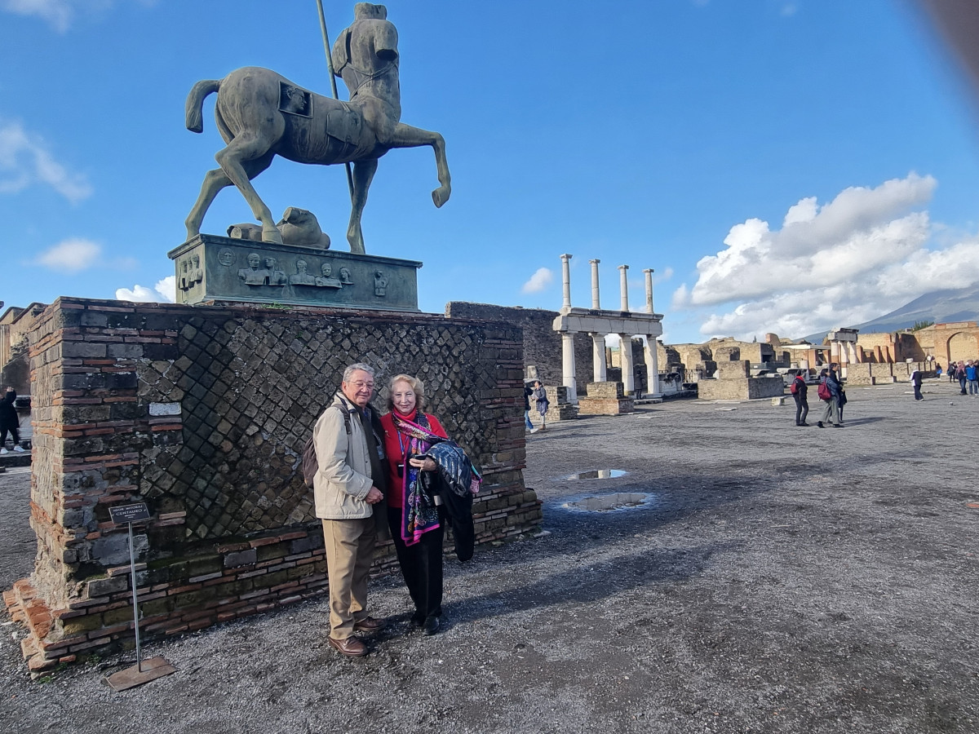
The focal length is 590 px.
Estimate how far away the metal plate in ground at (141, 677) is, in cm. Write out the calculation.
Endpoints: (109, 685), (170, 664)
True size ≈ 33.8 cm
Size in pixels = √((170 − 109)² + (685 − 664)²) = 65 px
Distance from the camera = focal length × true size / size in pixels = 590 × 33.8 / 65 = 306.8 cm
